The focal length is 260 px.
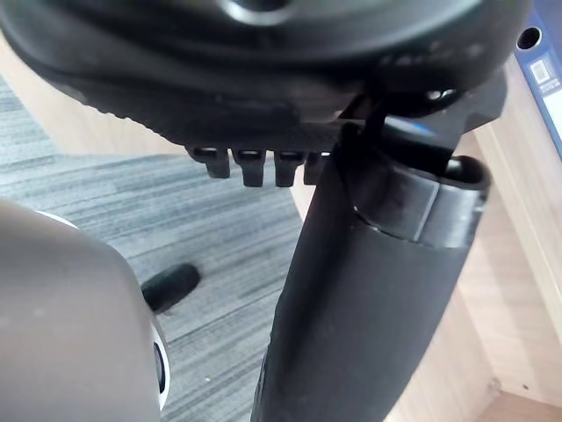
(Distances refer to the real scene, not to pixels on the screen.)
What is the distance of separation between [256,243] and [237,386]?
31.1cm

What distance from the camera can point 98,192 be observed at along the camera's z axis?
53.4 cm

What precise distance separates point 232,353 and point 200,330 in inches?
3.40

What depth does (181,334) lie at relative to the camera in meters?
0.54

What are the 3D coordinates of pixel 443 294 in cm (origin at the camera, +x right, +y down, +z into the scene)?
(2.9, 1.4, 5.1)

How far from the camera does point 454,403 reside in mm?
680

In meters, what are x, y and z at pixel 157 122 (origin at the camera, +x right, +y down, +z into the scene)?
(-0.033, -0.025, 0.064)

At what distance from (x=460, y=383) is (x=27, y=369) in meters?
0.90

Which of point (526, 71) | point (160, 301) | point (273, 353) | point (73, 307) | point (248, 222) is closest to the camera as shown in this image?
point (273, 353)

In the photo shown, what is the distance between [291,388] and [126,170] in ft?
2.07

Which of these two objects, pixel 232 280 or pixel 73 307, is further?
pixel 232 280

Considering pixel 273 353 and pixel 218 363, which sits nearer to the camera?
pixel 273 353

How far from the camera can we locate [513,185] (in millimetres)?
276

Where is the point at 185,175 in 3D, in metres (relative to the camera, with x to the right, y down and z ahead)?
(-0.246, -0.114, 0.606)

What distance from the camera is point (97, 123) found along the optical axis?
1.358 feet

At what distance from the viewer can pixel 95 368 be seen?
113 millimetres

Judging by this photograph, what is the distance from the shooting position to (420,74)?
0.04 m

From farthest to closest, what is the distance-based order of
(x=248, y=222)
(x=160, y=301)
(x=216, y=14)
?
(x=248, y=222)
(x=160, y=301)
(x=216, y=14)

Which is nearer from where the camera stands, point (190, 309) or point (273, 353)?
point (273, 353)

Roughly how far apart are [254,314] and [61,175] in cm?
48.3

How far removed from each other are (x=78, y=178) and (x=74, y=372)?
56.3cm

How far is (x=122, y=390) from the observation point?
12.1 cm

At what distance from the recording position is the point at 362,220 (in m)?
0.04
